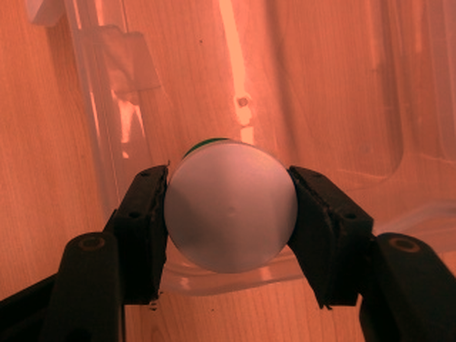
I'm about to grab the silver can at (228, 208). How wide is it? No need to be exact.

About 4 centimeters

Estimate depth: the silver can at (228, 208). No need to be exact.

About 9 centimeters

